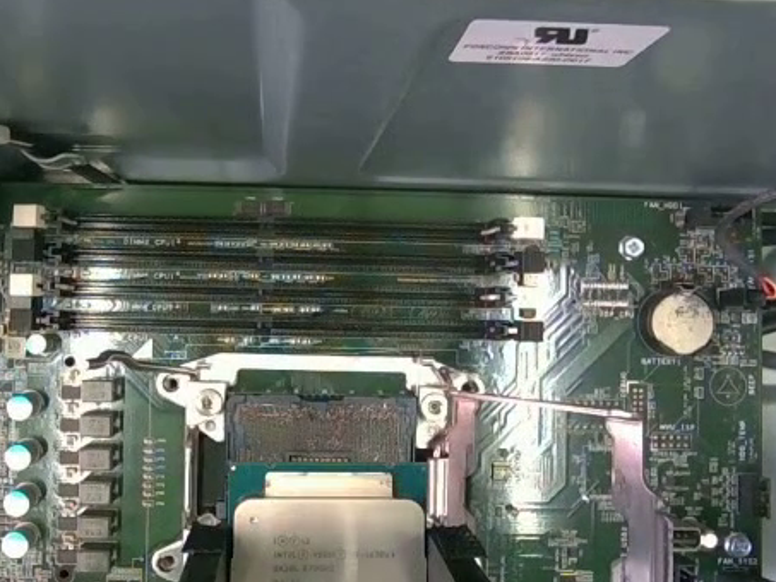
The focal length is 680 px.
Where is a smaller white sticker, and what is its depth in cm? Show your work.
Location: (492, 40)
Edges: (460, 40), (648, 46)
Apparent size = √((648 - 460)² + (46 - 40)²) = 188 px
Actual size ≈ 3.0 cm
Depth = focal length × actual size / apparent size = 680 × 3.0 / 188 = 10.9 cm
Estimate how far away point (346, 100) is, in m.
0.139
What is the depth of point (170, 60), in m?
0.121
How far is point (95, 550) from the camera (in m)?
0.207
